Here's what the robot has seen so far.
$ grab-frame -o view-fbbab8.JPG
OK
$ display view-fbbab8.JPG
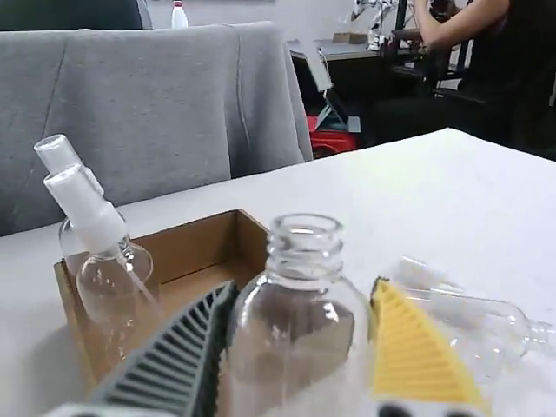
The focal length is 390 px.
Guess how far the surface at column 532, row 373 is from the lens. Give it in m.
0.255 m
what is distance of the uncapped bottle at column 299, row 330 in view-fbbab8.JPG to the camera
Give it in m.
0.102 m
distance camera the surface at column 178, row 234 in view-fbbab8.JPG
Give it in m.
0.329 m
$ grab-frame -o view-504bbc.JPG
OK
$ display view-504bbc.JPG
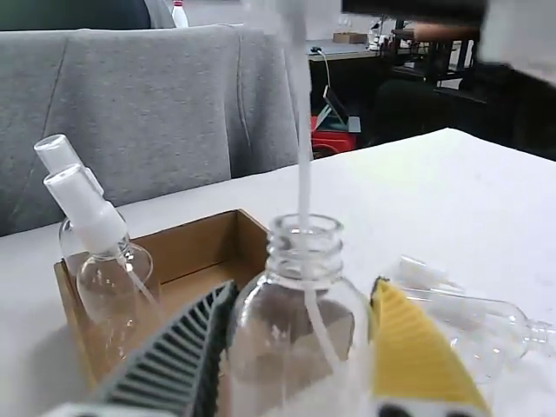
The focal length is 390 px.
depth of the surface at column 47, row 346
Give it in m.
0.284 m
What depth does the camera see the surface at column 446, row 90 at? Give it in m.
1.597 m
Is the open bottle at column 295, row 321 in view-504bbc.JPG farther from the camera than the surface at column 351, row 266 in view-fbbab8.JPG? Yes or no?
no
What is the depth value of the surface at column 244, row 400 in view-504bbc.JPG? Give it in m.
0.108 m
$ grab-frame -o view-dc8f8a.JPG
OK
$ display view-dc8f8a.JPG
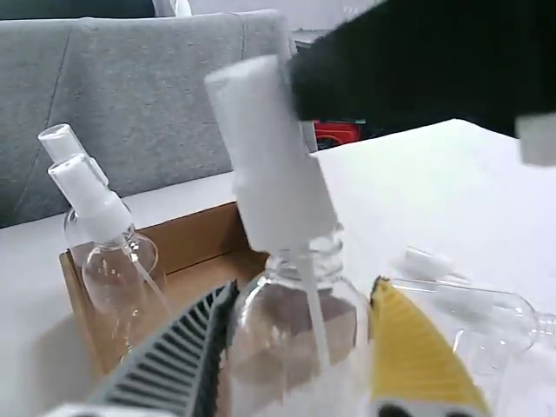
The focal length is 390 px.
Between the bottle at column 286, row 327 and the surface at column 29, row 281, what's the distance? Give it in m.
0.338 m
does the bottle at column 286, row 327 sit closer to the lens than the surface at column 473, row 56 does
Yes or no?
no
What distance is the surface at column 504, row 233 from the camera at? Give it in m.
0.394 m
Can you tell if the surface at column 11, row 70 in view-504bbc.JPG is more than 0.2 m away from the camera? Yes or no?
yes
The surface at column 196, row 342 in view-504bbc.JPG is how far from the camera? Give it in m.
0.094 m
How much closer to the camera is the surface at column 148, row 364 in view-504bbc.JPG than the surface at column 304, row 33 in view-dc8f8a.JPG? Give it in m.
2.275 m
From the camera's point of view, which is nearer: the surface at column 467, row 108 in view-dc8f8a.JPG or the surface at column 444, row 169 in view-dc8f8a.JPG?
the surface at column 467, row 108 in view-dc8f8a.JPG
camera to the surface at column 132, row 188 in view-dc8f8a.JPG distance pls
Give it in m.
0.492 m
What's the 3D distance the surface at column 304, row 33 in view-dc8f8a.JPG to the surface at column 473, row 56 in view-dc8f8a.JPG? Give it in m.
2.517 m
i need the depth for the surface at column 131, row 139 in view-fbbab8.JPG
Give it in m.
0.456 m
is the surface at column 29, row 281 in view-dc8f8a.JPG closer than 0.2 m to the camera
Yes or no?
no
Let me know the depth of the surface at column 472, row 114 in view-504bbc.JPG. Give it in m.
1.537 m
